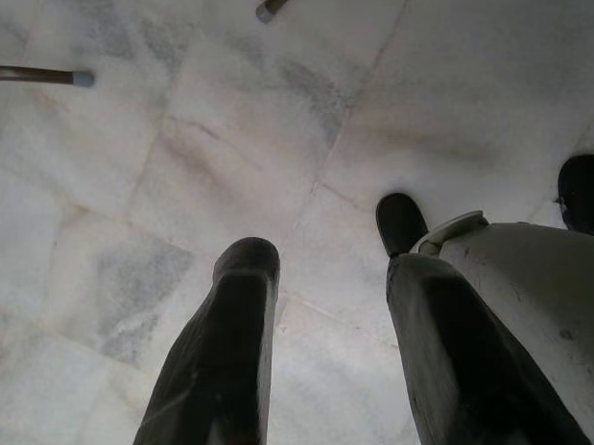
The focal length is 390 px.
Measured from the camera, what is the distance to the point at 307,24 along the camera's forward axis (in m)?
0.62

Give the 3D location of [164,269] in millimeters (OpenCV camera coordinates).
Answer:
(-242, 85, 712)

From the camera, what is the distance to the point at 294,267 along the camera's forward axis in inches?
26.56

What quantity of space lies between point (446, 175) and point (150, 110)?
0.51 m

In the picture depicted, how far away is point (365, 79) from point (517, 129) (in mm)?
248

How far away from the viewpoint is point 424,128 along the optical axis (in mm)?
612

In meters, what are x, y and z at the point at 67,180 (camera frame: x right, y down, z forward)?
(-0.426, -0.078, 0.719)

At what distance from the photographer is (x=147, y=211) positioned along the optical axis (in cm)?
70.3

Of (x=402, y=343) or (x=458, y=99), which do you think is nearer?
(x=402, y=343)

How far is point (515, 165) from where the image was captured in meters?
0.60

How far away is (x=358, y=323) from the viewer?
2.204 feet

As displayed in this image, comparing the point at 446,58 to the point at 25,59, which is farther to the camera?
the point at 25,59

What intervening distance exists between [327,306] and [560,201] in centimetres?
40.7

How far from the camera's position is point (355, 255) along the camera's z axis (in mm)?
656

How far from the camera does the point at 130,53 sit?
67.3 cm

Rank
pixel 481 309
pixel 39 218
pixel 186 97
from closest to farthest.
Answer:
pixel 481 309 → pixel 186 97 → pixel 39 218

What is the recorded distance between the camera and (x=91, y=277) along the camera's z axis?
73.7 centimetres

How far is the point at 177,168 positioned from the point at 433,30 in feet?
1.56

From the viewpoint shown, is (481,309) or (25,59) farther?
(25,59)

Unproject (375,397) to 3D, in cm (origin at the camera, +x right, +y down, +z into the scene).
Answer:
(13.9, 30.9, 68.7)

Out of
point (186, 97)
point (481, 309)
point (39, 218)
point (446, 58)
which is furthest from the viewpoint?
point (39, 218)

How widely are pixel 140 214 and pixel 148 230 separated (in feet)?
0.11

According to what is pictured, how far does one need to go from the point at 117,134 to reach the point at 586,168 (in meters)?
0.77
